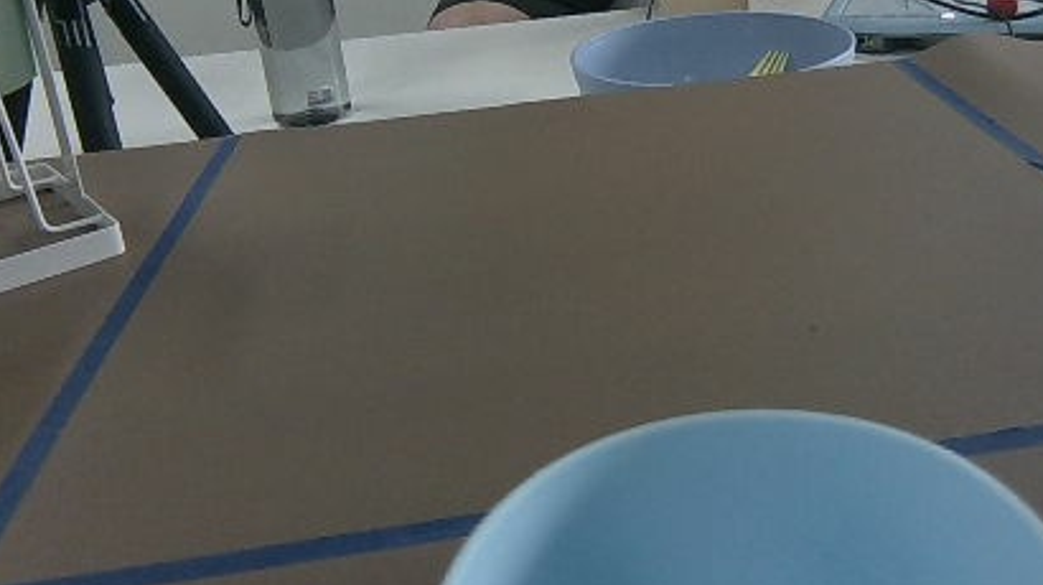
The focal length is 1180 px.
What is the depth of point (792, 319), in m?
0.43
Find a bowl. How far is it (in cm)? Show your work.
Position in the image: (662, 52)
Opposite edges: (571, 63), (849, 32)
Apparent size = sqrt((849 - 571)^2 + (63 - 32)^2) = 280 px
Actual size ≈ 19.9 cm
Depth = focal length * actual size / apparent size = 1180 * 19.9 / 280 = 83.9 cm
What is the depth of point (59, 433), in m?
0.39
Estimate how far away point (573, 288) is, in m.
0.46
